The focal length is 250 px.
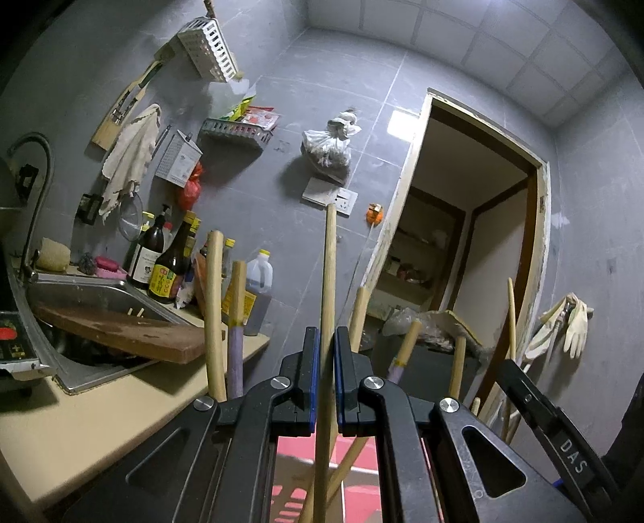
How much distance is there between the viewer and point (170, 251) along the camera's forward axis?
0.594 metres

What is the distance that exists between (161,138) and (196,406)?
825 millimetres

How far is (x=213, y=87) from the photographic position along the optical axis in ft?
2.147

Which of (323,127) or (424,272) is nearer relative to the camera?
(323,127)

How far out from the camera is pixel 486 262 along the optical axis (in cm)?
149.8

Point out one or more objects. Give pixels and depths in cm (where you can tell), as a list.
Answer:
- pink checked cloth (354, 495)
- table (93, 427)
- thick handle (214, 318)
- long wooden chopstick (328, 278): 14.7 cm
- sink (81, 290)

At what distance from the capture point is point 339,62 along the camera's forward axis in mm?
862

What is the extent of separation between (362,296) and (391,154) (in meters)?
0.831

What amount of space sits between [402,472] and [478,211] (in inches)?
90.76

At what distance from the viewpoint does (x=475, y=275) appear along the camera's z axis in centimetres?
161.2

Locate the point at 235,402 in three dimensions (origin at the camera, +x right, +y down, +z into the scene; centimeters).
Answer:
(-3.0, 4.5, 7.3)

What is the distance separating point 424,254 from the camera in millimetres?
2094

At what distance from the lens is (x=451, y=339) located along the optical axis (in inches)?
48.01

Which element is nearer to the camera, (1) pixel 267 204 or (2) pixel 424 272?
(1) pixel 267 204

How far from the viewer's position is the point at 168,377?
0.948ft

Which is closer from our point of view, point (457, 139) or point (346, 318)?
point (346, 318)

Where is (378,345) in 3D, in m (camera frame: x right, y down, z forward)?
(0.352, 0.471, 1.503)

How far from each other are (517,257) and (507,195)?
55.1 centimetres
